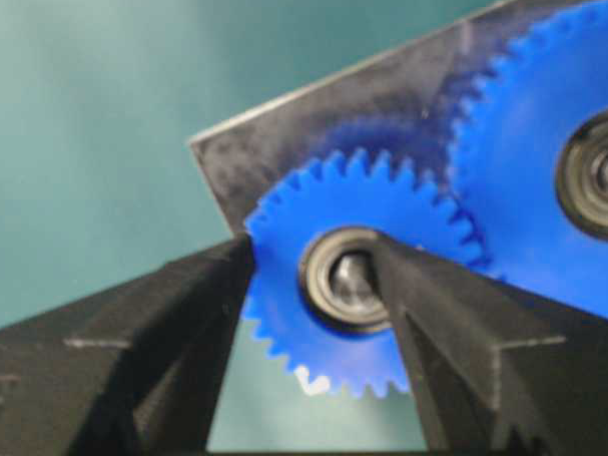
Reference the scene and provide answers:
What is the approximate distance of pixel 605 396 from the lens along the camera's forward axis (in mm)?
78

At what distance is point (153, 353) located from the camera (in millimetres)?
96

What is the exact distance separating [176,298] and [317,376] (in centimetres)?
6.9

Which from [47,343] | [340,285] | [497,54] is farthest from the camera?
[497,54]

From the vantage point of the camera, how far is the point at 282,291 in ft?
0.535

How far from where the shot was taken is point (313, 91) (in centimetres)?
20.0

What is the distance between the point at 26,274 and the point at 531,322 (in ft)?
0.688

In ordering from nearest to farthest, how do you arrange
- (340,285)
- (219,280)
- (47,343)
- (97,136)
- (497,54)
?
(47,343) < (219,280) < (340,285) < (497,54) < (97,136)

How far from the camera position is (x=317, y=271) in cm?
16.1

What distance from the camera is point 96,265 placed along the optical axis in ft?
0.804

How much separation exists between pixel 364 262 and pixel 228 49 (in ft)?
0.301

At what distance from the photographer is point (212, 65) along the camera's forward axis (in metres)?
0.213

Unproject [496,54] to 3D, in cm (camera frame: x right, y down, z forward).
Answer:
(5.6, -5.0, 18.9)

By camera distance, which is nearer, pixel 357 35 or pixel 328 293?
pixel 328 293

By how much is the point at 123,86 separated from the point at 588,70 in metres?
0.144

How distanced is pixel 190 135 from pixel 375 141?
6.4cm

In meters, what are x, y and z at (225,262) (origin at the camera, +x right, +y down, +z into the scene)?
(-0.017, 0.007, 0.142)

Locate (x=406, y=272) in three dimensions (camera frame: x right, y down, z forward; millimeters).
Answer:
(21, 9, 137)

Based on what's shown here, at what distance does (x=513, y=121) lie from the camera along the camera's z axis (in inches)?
6.19

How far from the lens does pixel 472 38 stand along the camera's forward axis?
0.190 metres

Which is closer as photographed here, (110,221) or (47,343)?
(47,343)

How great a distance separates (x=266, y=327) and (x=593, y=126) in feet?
0.303

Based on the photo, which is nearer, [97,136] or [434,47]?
[434,47]
